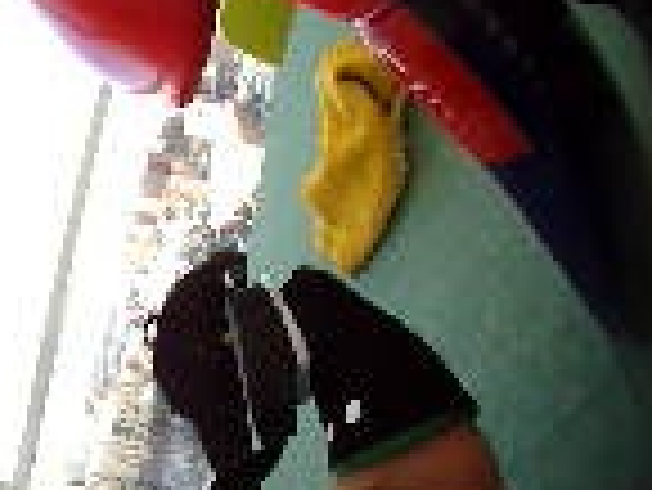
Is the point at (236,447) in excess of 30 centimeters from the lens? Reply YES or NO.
YES
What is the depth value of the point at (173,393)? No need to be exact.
Approx. 73 centimeters
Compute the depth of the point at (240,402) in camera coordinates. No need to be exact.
Approx. 74 centimeters
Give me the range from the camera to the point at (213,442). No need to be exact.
Approx. 72 centimeters
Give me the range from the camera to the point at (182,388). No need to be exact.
Approx. 74 centimeters
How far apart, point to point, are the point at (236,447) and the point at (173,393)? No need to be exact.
Approx. 20 centimeters
